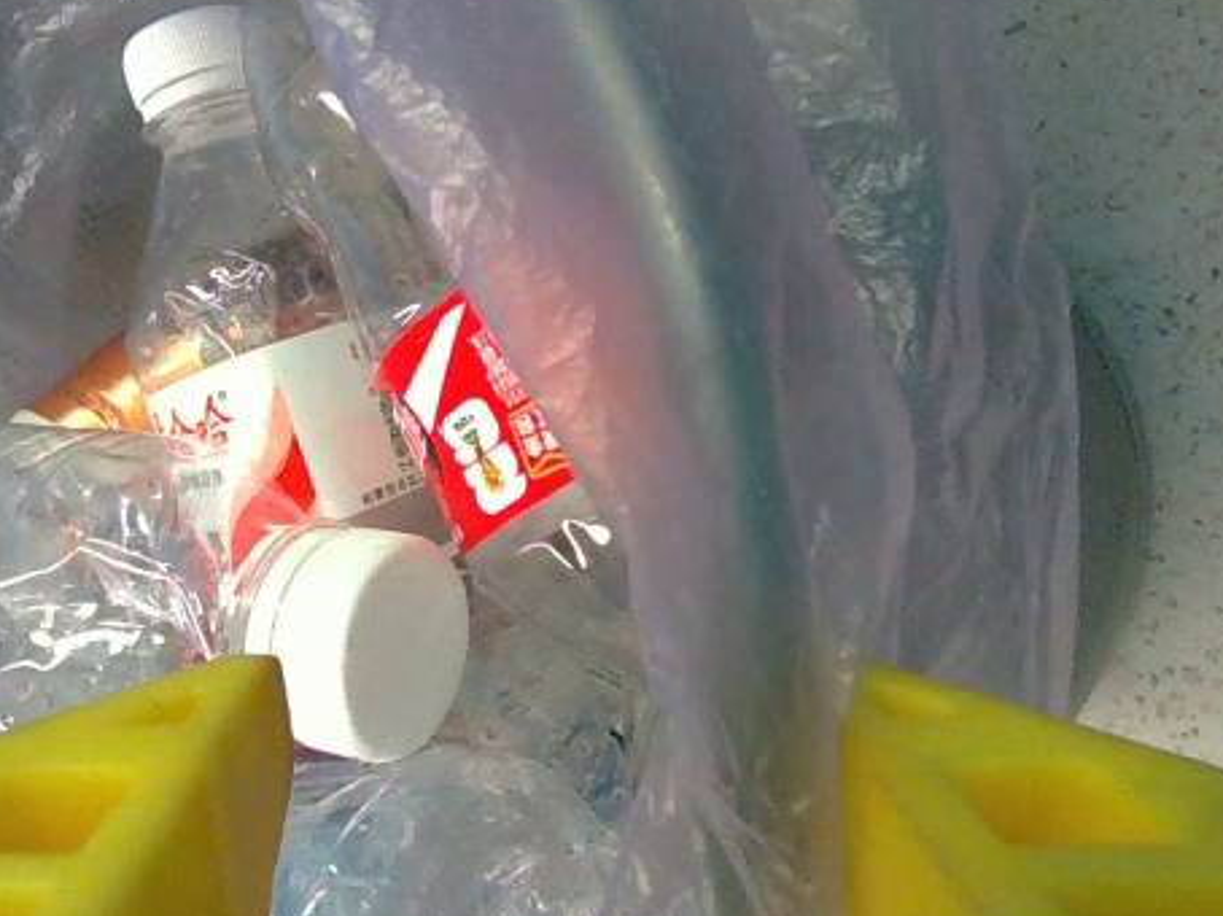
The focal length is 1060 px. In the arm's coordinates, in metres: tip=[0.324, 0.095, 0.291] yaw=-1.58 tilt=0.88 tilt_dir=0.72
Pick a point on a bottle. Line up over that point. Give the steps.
Bottle: pixel (106, 534)
Spot straight below the gripper: (1123, 544)
Error right in the picture ≈ -0.111 m
Error up in the picture ≈ 0.011 m
Picture right, in the arm's axes = (cos(yaw), sin(yaw)) = (cos(-1.58), sin(-1.58)) = (-0.009, -1.000)
Picture up, in the arm's axes = (-sin(yaw), cos(yaw)) = (1.000, -0.009)
Move = error right × picture right + error up × picture up = -0.111 × (-0.009, -1.000) + 0.011 × (1.000, -0.009) = (0.012, 0.111) m
Target = tip + move = (0.324, 0.095) + (0.012, 0.111) = (0.336, 0.206) m
Distance to move = √(0.012² + 0.111²) = 0.112 m
Lined up before the move (within 0.02 m)? 0.112 ≥ 0.02, so no
